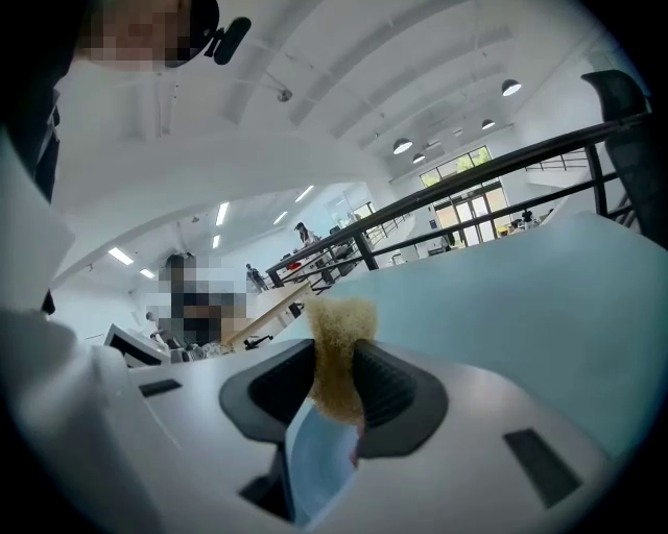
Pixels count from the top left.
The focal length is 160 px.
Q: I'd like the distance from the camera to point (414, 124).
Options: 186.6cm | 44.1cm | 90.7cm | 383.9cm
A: 383.9cm
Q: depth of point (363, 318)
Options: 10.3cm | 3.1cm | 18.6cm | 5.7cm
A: 10.3cm
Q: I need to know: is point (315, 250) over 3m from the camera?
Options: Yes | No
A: No
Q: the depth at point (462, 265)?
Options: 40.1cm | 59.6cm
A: 40.1cm
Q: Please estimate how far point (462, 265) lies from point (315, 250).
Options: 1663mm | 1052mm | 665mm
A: 1052mm
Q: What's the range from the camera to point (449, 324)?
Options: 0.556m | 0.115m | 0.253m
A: 0.253m
